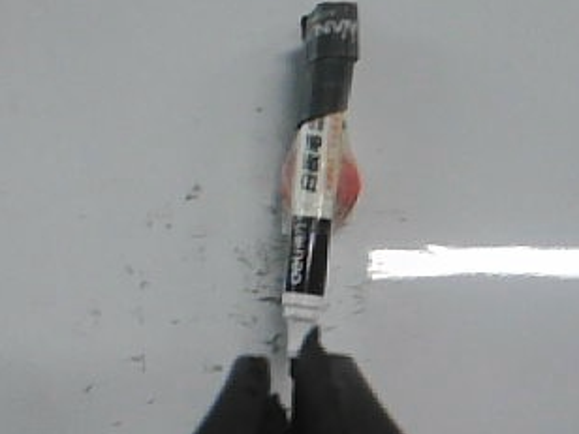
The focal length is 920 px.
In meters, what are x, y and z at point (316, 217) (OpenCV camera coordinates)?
(0.010, 0.000, 0.323)

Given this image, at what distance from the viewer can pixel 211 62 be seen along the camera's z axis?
0.357 meters

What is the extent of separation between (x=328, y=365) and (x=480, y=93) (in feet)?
0.830

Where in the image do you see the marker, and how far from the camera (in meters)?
(316, 190), 0.324 meters

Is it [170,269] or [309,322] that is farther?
[170,269]

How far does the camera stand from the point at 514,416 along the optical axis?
0.342 metres

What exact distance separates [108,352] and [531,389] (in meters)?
0.158

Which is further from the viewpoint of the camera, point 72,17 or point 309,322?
point 72,17

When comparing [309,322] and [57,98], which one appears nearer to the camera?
[309,322]

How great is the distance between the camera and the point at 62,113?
35.6 cm

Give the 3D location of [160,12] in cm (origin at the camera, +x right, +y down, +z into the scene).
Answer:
(-5.0, -8.0, 35.9)

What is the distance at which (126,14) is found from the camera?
0.359m

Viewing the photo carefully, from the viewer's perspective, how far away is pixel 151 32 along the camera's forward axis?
1.176 feet

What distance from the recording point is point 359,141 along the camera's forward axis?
353 millimetres

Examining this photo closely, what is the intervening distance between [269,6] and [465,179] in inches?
3.98

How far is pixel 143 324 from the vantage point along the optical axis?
1.142 ft

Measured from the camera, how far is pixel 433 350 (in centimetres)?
34.5
